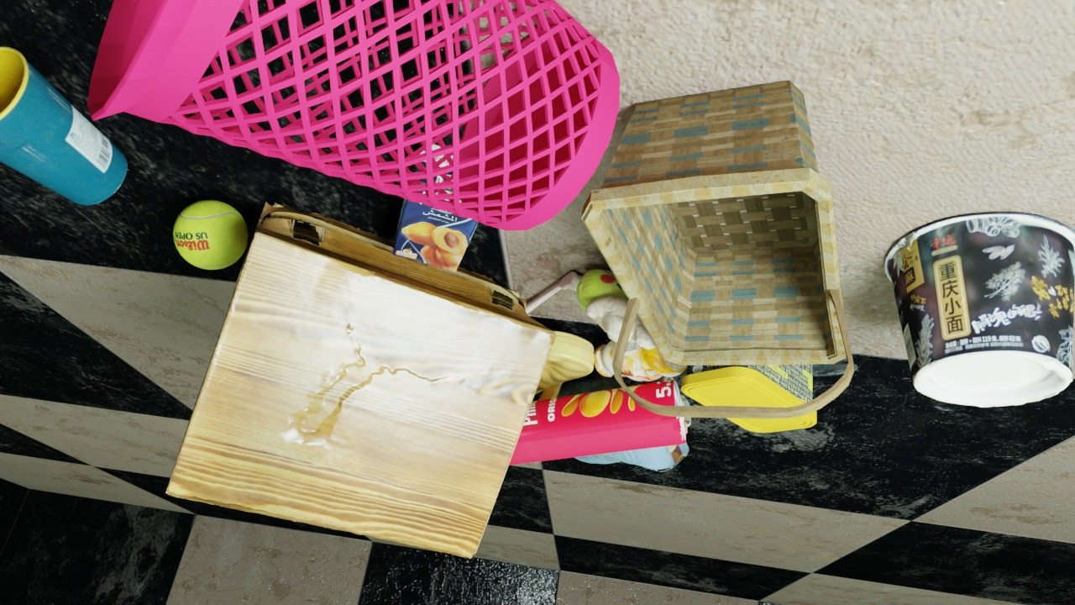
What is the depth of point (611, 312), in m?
0.677
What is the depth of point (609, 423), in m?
0.796
